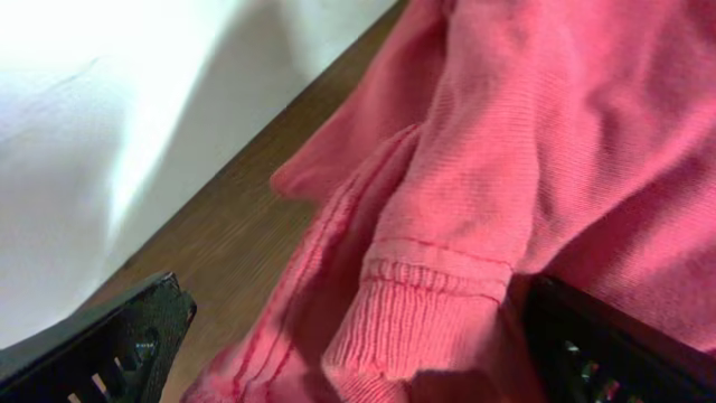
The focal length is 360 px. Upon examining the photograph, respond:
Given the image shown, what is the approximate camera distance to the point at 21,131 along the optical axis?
150 millimetres

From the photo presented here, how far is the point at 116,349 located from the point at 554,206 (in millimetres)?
98

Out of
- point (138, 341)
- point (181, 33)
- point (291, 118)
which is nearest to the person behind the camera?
point (138, 341)

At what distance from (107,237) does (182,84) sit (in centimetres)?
11.3

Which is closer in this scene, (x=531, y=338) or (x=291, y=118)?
(x=531, y=338)

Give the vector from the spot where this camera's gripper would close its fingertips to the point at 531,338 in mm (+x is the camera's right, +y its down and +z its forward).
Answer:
(46, 1, -2)

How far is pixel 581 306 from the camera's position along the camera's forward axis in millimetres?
77

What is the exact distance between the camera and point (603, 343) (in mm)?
67

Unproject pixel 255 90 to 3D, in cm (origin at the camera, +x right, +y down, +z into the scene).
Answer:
(-6.7, -7.4, 24.4)

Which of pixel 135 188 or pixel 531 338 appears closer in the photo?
pixel 531 338

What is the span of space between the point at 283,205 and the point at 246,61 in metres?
0.099

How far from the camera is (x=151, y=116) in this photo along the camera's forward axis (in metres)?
0.194

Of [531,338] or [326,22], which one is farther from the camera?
[326,22]

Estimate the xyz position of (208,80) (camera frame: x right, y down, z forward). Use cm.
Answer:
(-8.4, -6.9, 20.8)

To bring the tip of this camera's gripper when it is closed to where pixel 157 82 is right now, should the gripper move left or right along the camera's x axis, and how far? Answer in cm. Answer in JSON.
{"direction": "left", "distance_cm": 10.0}

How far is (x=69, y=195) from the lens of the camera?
188 millimetres

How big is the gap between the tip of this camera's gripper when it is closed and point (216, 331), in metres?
0.181

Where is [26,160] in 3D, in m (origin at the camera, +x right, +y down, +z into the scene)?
(-0.145, -0.018, 0.159)

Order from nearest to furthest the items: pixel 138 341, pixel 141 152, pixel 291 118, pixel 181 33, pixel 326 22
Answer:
pixel 138 341 → pixel 181 33 → pixel 141 152 → pixel 326 22 → pixel 291 118

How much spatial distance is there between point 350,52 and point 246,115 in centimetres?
10.2

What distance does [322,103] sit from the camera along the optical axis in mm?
282

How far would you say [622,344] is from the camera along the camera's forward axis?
64 mm

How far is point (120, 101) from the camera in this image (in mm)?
174

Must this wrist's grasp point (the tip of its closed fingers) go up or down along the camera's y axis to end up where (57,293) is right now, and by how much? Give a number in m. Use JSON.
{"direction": "down", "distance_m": 0.024}

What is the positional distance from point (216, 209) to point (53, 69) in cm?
13.7

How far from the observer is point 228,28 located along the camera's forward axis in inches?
7.67

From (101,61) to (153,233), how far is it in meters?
0.141
